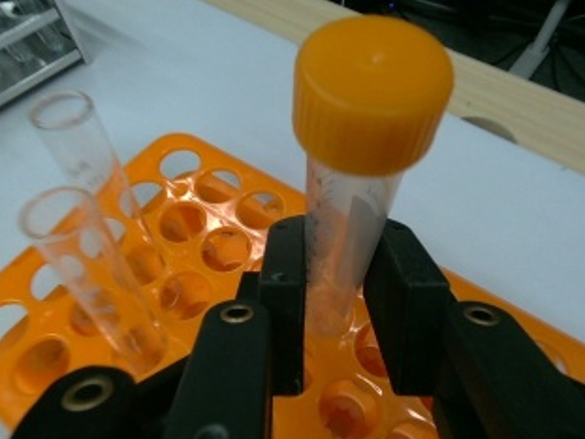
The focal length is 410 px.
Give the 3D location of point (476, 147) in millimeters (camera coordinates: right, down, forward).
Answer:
(112, -44, 248)

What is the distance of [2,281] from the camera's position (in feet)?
0.491

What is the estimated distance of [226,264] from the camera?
0.155 m

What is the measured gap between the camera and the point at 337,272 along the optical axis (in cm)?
8.4

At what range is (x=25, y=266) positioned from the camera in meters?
0.153

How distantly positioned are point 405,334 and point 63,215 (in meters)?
0.074

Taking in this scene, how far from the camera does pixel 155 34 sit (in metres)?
0.319

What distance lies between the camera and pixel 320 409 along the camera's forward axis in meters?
0.125

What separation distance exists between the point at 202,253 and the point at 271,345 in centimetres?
9.3

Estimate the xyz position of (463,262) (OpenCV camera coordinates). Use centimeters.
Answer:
(8.6, 2.2, 20.4)

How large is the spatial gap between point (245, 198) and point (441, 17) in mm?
1647

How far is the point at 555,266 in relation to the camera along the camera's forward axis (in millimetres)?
202

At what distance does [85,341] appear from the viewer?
137mm

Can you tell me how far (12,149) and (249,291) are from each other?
0.794 ft

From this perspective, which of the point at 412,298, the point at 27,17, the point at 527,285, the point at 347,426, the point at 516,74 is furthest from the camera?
the point at 516,74

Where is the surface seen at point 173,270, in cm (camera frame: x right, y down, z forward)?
(-4.4, 1.9, 15.1)

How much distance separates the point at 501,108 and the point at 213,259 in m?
0.252

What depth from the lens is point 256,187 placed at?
172mm

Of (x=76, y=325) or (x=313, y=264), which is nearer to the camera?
(x=313, y=264)

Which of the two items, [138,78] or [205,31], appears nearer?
[138,78]

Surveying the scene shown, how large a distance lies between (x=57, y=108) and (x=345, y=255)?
83 millimetres

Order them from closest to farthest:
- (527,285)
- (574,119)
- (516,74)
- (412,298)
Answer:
(412,298) < (527,285) < (574,119) < (516,74)

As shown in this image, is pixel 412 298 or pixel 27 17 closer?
pixel 412 298
